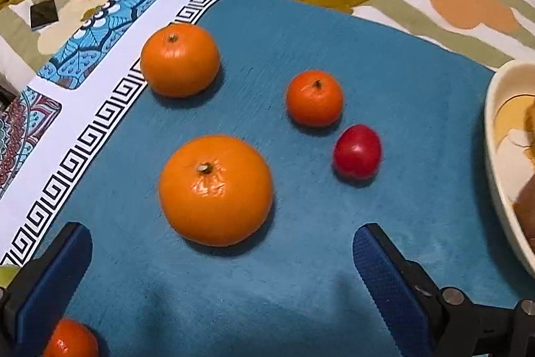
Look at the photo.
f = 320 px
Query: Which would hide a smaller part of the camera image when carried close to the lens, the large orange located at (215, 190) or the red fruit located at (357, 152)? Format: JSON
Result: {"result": "the red fruit"}
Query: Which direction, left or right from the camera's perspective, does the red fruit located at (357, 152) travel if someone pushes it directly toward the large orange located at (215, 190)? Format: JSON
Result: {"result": "left"}
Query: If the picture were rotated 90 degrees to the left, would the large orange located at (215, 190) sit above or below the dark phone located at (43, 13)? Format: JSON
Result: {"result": "above"}
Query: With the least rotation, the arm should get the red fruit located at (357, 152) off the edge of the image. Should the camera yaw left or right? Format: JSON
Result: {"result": "left"}
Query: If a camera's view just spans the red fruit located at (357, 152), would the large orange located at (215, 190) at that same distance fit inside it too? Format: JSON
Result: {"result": "no"}
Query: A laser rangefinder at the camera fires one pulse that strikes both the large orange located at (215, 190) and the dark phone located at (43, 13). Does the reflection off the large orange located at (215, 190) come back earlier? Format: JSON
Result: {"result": "yes"}
